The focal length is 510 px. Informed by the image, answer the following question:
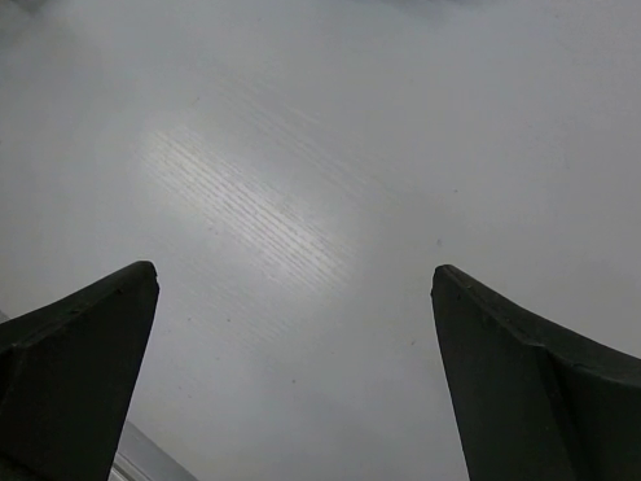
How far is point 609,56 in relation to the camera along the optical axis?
32.7 cm

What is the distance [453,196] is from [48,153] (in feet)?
0.89

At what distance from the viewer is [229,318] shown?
310mm

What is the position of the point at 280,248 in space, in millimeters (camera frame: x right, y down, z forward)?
(-25, 5, 316)

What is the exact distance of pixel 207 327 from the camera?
1.017 ft

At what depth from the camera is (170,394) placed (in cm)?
30.5

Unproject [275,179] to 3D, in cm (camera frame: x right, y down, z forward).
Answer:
(-2.9, -3.9, 32.4)

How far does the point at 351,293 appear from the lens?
30.9 cm

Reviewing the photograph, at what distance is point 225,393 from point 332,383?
6.3cm

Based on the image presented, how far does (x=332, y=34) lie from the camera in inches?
13.41

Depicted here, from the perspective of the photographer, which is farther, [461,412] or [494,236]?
[494,236]

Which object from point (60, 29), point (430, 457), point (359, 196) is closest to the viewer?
point (430, 457)

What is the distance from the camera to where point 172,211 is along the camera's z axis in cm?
32.4

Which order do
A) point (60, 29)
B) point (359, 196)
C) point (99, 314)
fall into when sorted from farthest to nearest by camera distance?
1. point (60, 29)
2. point (359, 196)
3. point (99, 314)

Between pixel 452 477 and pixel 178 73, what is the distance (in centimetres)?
30.4

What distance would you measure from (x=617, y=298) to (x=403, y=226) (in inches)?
5.13

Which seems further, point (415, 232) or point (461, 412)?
point (415, 232)

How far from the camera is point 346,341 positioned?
30.4cm

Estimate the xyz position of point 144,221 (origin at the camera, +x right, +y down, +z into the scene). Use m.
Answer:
(-0.113, -0.013, 0.324)

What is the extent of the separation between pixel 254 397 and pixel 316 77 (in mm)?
207

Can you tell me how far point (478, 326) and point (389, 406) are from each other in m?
0.20

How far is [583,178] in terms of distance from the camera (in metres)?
0.31
